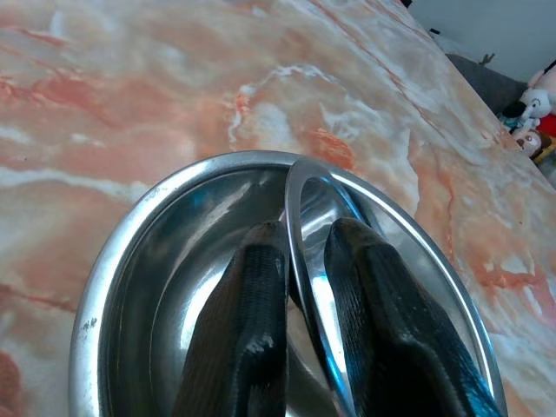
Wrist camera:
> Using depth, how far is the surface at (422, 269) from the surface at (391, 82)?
About 28.6 centimeters.
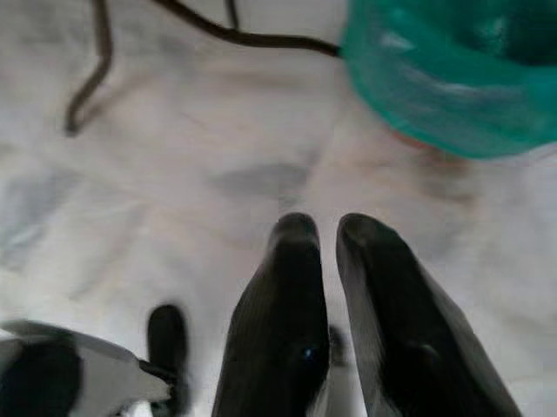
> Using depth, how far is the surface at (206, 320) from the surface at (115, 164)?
About 39.6 centimeters.
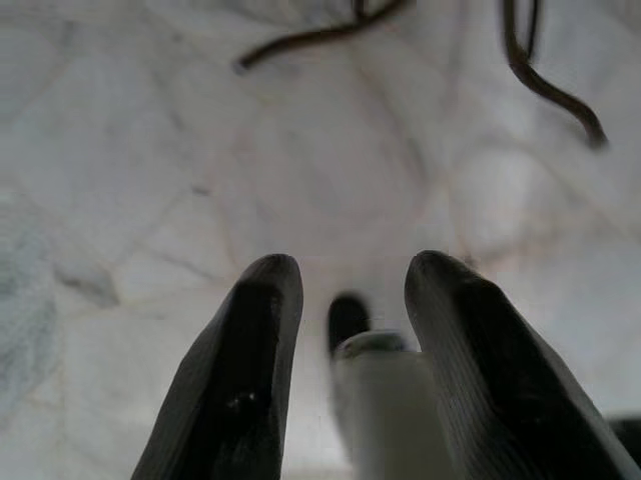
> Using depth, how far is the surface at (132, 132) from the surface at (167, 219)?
About 21.5 centimeters.
